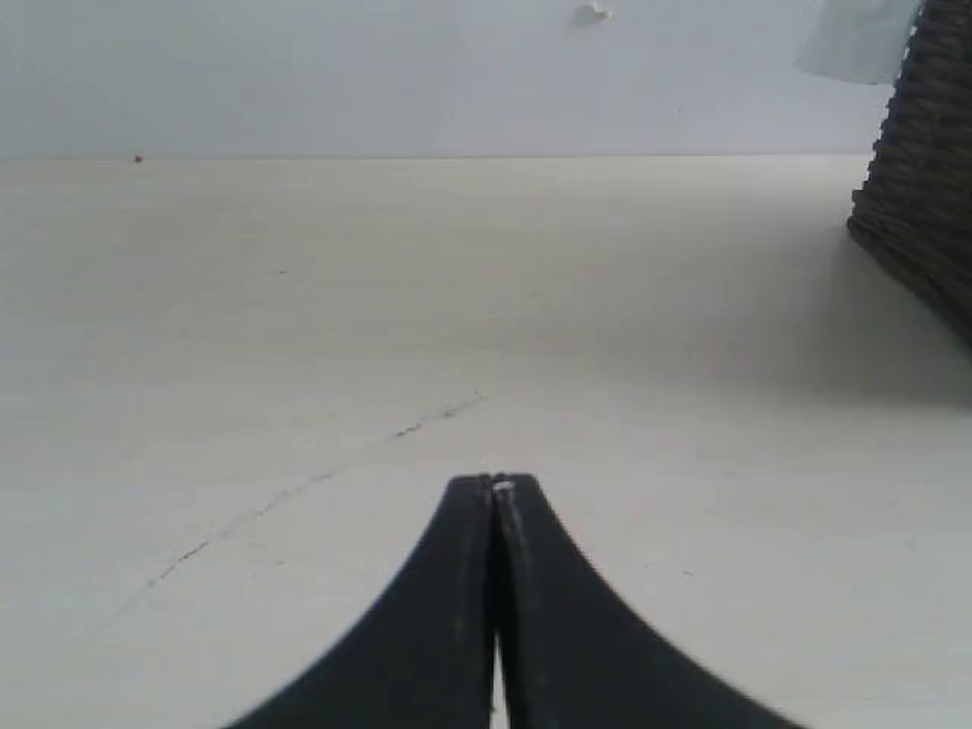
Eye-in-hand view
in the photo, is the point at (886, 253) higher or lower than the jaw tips The point at (886, 253) is higher in the photo.
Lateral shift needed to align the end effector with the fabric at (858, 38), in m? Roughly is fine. 0.18 m right, roughly.
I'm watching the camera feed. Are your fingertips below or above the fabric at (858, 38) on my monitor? The fingertips appear below the fabric at (858, 38) in the photo.
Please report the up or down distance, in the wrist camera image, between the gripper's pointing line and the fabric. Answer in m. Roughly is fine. It's 0.08 m up.
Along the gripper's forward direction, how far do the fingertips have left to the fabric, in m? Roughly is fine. 0.28 m in the pointing direction.
